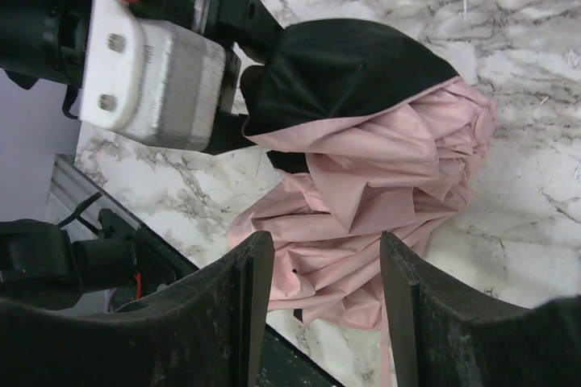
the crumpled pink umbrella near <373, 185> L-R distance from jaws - Right 2.2 cm
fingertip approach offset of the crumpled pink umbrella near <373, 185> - 3.2 cm
